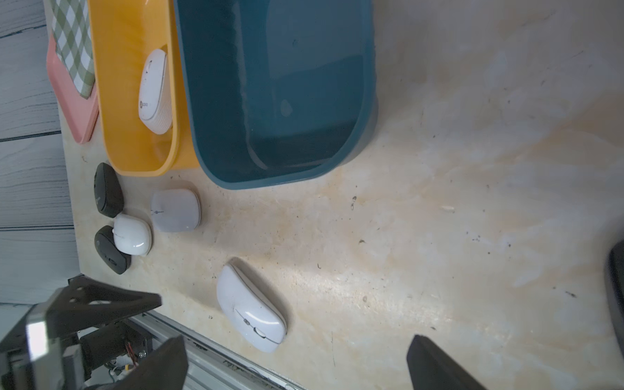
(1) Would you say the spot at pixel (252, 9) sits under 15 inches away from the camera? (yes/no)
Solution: yes
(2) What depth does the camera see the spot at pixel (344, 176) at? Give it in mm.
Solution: 213
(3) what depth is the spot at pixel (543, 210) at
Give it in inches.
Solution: 6.1
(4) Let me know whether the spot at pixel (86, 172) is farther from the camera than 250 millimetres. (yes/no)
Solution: yes
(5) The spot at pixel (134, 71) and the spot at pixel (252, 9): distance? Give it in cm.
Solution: 18.9
